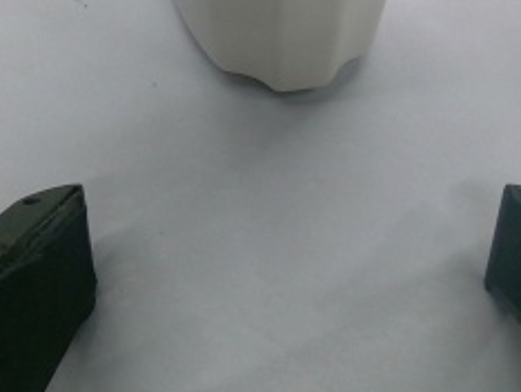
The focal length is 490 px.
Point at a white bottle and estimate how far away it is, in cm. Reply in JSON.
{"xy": [279, 7], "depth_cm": 9.7}
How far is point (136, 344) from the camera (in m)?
0.097
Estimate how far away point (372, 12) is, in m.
0.111
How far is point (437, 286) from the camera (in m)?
0.103
